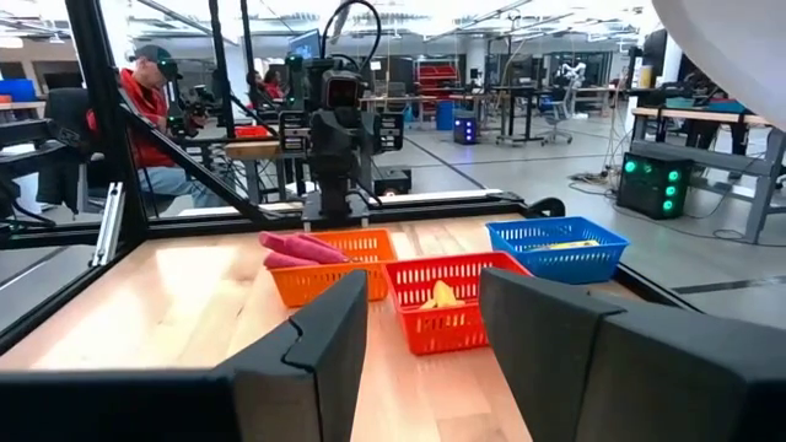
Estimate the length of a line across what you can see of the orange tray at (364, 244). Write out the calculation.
Actual size ≈ 12.7 cm
Edges: (272, 273), (382, 263)
Apparent size = √((382 - 272)² + (273 - 263)²) = 110 px
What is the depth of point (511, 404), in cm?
32.5
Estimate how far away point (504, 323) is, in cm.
9.1
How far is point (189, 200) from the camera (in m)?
2.239
